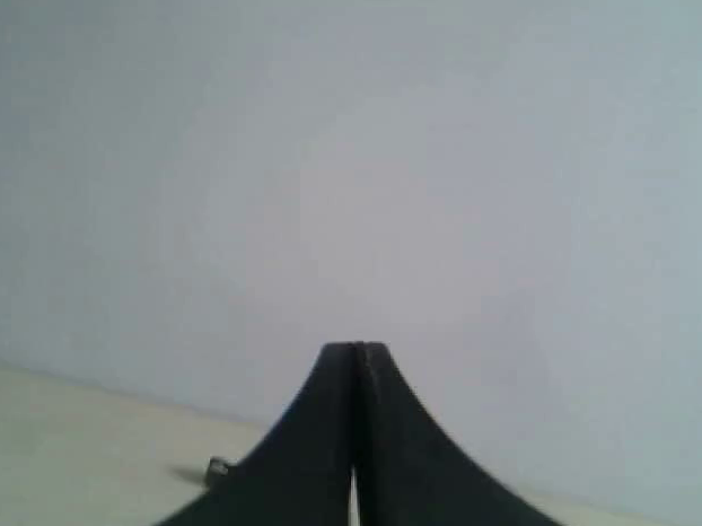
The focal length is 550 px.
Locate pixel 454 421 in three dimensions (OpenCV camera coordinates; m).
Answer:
(0.122, 0.187, 0.672)

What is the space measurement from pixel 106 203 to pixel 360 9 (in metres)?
0.330

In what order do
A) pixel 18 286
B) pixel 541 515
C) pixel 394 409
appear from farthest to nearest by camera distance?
pixel 18 286, pixel 394 409, pixel 541 515

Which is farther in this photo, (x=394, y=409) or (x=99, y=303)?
(x=99, y=303)

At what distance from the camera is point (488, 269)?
618mm

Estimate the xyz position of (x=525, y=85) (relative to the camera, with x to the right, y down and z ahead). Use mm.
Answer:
(180, -184, 569)

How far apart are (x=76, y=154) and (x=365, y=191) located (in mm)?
301

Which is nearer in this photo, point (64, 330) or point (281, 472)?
point (281, 472)

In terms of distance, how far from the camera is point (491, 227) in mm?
604

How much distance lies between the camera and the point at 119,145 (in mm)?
572

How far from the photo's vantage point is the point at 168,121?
1.866 ft

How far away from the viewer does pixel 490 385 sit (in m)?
0.660

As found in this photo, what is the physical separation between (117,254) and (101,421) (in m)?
0.174

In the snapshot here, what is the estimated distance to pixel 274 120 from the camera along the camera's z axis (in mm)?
569

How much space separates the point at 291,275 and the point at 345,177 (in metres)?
0.124

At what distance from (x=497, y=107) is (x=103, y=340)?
1.627 ft

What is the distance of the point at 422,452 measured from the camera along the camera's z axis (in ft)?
0.254

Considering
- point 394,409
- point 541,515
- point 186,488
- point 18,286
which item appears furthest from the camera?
point 18,286

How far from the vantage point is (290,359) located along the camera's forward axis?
2.107 feet

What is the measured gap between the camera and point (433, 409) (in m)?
0.666

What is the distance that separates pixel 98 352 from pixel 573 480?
577 mm

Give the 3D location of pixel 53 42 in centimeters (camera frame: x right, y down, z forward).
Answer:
(-29.6, -22.0, 54.9)

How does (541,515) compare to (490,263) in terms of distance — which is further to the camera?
(490,263)
